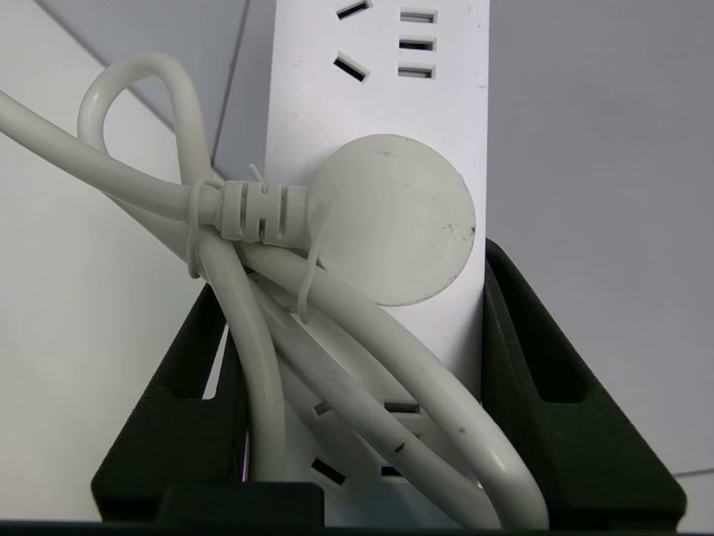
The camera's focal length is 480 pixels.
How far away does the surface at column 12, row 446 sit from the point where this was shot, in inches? ~10.9in.
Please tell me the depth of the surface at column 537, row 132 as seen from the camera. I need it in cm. ~24.9cm.
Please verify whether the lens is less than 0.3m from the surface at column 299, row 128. Yes.
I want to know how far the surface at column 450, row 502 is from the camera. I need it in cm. ~8.9cm.
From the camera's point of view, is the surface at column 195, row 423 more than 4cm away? Yes.
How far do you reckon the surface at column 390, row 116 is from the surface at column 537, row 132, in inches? ~6.4in.
